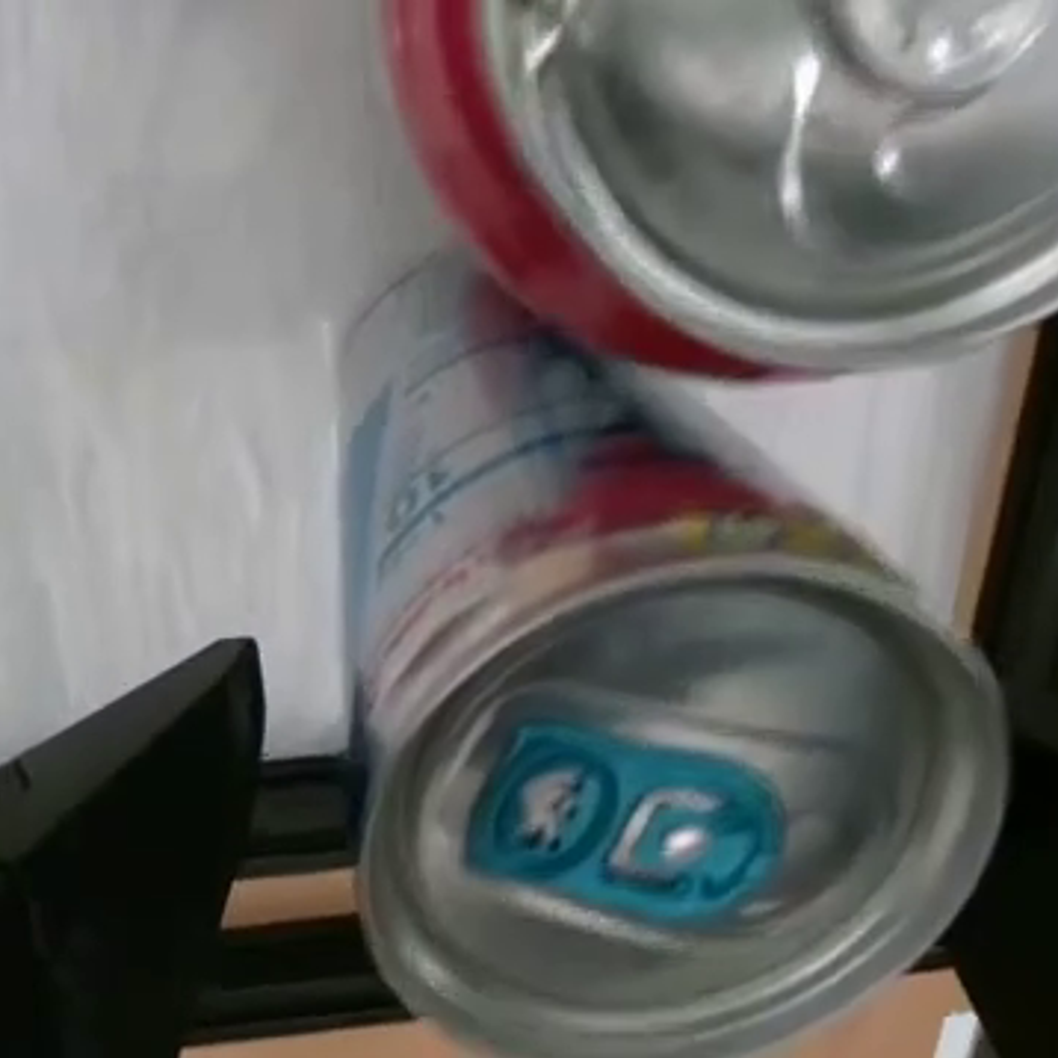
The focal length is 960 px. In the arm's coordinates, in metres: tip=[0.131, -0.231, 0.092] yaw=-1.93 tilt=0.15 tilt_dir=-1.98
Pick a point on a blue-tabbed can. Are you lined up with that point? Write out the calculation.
Blue-tabbed can: at (666, 784)
Spot straight below the gripper: (551, 690)
Offset right in the picture ≈ 0.001 m
Offset up in the picture ≈ 0.011 m (as if seen from straight overhead; perspective puts the point's pixel below the landing spot)
Picture right, in the arm's axes = (cos(yaw), sin(yaw)) = (cos(-1.93), sin(-1.93)) = (-0.352, -0.936)
Picture up, in the arm's axes = (-sin(yaw), cos(yaw)) = (0.936, -0.352)
Move = offset right · picture right + offset up · picture up = 0.001 · (-0.352, -0.936) + 0.011 · (0.936, -0.352) = (0.010, -0.005) m
Goal = tip + move = (0.131, -0.231) + (0.010, -0.005) = (0.141, -0.236) m
Length of the move = √(0.010² + (-0.005)²) = 0.011 m
Lined up (within 0.02 m)? 0.011 < 0.02, so yes
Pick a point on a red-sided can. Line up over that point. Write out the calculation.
Red-sided can: at (843, 149)
Spot straight below the gripper: (551, 690)
Offset right in the picture ≈ 0.011 m
Offset up in the picture ≈ 0.058 m
Picture right, in the arm's axes = (cos(yaw), sin(yaw)) = (cos(-1.93), sin(-1.93)) = (-0.352, -0.936)
Picture up, in the arm's axes = (-sin(yaw), cos(yaw)) = (0.936, -0.352)
Move = offset right · picture right + offset up · picture up = 0.011 · (-0.352, -0.936) + 0.058 · (0.936, -0.352) = (0.050, -0.031) m
Goal = tip + move = (0.131, -0.231) + (0.050, -0.031) = (0.181, -0.262) m
Length of the move = √(0.050² + (-0.031)²) = 0.059 m
Lined up before the move (within 0.02 m)? 0.059 ≥ 0.02, so no
